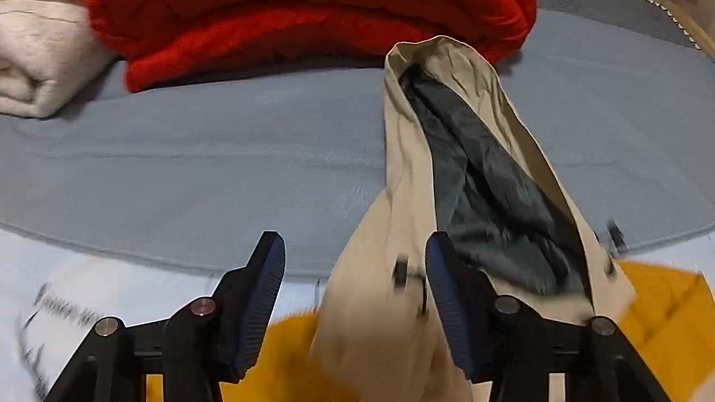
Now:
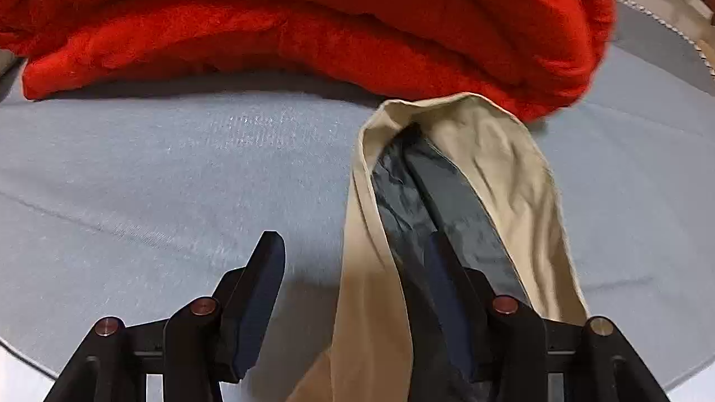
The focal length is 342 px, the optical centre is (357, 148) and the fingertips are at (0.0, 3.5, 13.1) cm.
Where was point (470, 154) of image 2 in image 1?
[449, 72]
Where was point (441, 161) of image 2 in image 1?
[435, 82]
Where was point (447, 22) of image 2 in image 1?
[426, 5]
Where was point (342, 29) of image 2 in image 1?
[366, 18]
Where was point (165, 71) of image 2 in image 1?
[244, 59]
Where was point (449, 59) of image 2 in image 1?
[432, 29]
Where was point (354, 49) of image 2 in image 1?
[375, 29]
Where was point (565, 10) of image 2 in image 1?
out of view
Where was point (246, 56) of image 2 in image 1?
[306, 41]
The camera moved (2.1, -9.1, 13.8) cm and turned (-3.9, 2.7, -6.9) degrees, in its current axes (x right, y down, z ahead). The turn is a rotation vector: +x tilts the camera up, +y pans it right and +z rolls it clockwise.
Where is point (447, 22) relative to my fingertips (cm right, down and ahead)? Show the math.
Same point in image 1: (426, 5)
Lens distortion: too large to triangulate
Estimated depth ≈ 20.2 cm
Right of the camera ≈ 5.7 cm
Down from the camera ≈ -8.1 cm
Offset = (right, down, depth) - fingertips = (5.7, -8.1, 20.2) - (0.0, 3.5, 13.1) = (5.7, -11.6, 7.1) cm
Is that point where the fingertips would close? no
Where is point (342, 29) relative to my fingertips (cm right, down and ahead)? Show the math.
Same point in image 1: (366, 18)
Lens distortion: too large to triangulate
Estimated depth ≈ 21.9 cm
Right of the camera ≈ -1.0 cm
Down from the camera ≈ -8.0 cm
Offset = (right, down, depth) - fingertips = (-1.0, -8.0, 21.9) - (0.0, 3.5, 13.1) = (-1.0, -11.5, 8.8) cm
Is that point where the fingertips would close? no
